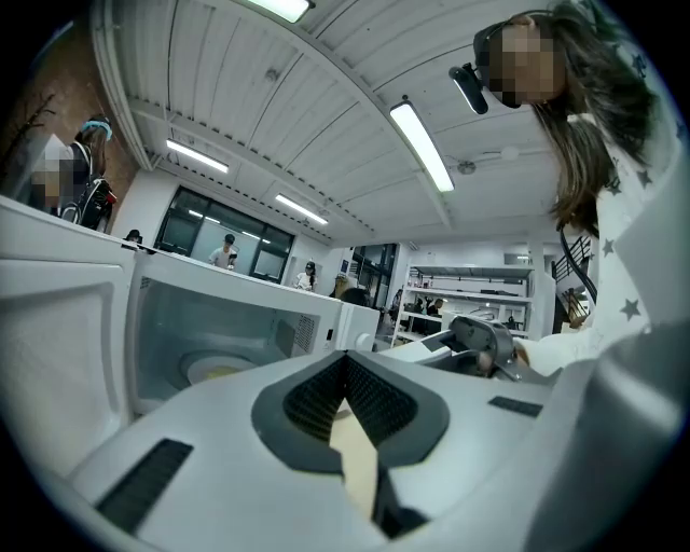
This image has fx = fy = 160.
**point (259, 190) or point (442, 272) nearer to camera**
point (442, 272)

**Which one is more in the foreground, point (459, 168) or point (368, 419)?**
point (368, 419)

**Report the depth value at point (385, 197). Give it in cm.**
roughly 285 cm

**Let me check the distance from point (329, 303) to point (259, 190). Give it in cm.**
roughly 422 cm

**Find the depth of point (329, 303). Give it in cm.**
roughly 31 cm

